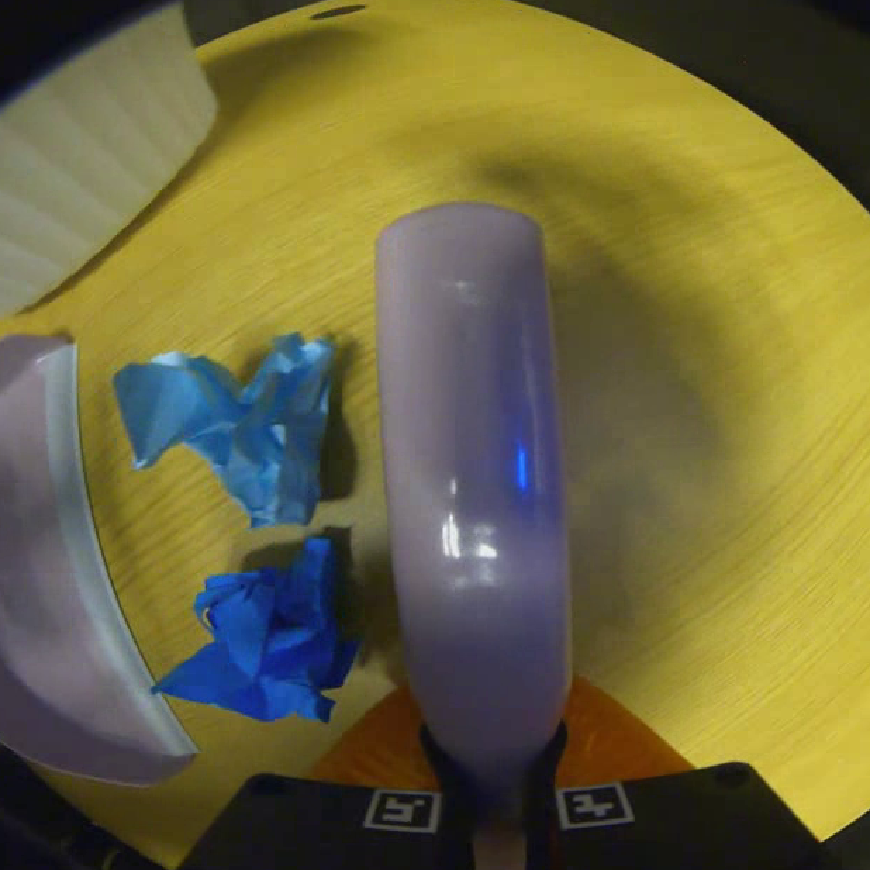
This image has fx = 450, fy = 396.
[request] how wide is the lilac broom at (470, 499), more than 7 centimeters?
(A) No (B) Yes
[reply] A
